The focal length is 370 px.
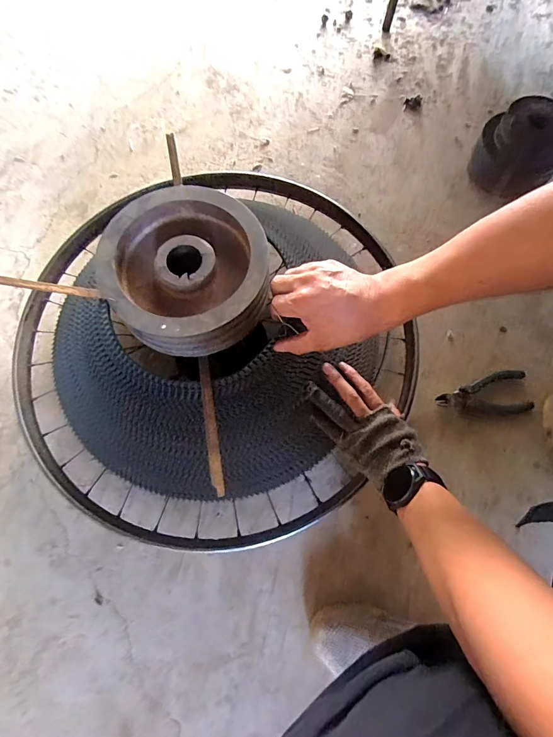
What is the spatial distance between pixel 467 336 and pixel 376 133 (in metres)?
0.501

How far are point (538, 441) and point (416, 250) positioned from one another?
38.8 centimetres

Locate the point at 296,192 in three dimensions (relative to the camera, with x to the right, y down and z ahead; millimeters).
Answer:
(38, -330, 693)

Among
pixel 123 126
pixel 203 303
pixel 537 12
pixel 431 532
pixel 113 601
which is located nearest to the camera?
pixel 431 532

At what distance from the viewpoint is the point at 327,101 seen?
33.12 inches

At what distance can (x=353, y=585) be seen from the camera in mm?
517

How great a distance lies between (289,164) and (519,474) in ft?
2.361

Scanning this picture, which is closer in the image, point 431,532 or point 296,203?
point 431,532

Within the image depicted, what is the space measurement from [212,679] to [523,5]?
156.5 centimetres

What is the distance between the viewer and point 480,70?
0.859 meters

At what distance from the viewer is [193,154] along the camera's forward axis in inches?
31.17

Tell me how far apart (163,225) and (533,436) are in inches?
25.05

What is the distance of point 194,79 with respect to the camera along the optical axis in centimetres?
86.9

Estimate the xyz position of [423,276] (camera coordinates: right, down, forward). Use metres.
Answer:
(0.134, -0.084, 0.336)

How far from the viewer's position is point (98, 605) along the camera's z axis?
53.5 cm

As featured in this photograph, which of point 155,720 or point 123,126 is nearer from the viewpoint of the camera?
point 155,720

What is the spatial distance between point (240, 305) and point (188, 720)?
54.7cm

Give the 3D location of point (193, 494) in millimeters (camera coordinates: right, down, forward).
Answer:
(-115, 173, 509)

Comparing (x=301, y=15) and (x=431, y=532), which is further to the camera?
(x=301, y=15)

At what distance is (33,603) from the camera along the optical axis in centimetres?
53.6

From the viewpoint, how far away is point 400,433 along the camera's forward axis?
0.470 m

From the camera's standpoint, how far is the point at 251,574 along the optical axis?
0.550m

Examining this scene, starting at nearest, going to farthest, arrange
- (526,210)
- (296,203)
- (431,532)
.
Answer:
(526,210) < (431,532) < (296,203)
